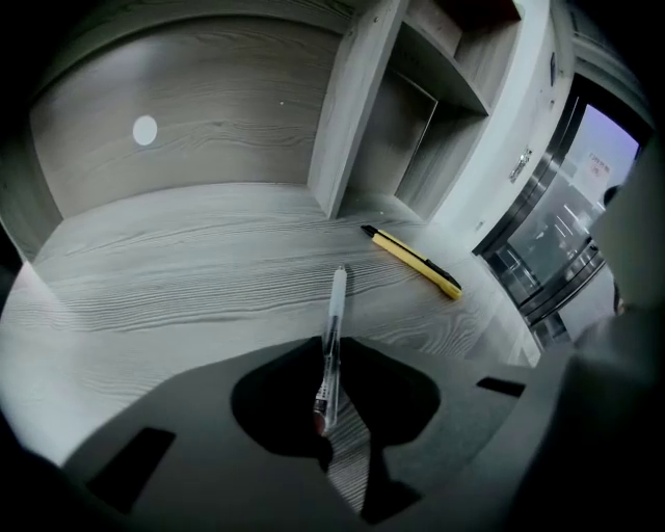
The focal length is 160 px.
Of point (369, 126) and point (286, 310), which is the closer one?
point (286, 310)

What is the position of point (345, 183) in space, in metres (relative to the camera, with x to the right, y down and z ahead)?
(0.018, -0.113, 0.203)

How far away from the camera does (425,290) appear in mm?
180

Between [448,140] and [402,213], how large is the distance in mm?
202

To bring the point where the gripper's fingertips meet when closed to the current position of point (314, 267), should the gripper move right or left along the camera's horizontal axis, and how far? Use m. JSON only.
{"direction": "left", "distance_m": 0.026}

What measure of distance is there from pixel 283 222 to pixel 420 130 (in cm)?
39.4

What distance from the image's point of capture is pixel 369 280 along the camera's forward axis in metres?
0.167

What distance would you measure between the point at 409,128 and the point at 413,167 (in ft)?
0.329

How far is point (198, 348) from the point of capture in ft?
0.271

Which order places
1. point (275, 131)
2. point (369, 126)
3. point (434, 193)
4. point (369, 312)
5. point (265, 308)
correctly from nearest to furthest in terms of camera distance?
point (265, 308) < point (369, 312) < point (275, 131) < point (369, 126) < point (434, 193)

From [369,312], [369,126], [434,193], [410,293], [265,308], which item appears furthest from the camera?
[434,193]

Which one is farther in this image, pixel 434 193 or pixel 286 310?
pixel 434 193

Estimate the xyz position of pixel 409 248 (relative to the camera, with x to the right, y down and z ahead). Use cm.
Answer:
(11.2, -2.3, 21.2)

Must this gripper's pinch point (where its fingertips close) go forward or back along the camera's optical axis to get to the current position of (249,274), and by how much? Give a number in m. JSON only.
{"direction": "forward", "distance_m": 0.024}

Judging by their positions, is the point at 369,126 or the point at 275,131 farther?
the point at 369,126

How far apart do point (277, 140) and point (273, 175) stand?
65mm

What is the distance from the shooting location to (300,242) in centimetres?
17.8

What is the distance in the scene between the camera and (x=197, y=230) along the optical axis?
0.150m

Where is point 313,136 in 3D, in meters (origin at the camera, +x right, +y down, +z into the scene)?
(-0.035, -0.235, 0.238)

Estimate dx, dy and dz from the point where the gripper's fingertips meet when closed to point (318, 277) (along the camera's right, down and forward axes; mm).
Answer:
(-21, -41, 42)

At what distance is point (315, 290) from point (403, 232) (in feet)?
0.685

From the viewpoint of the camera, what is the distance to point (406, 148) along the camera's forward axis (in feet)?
1.017

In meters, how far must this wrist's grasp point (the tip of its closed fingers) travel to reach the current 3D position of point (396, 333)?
0.057

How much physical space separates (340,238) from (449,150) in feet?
1.080

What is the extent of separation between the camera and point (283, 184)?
10.87 inches

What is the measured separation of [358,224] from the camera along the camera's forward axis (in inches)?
9.42

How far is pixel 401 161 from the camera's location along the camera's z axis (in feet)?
1.106
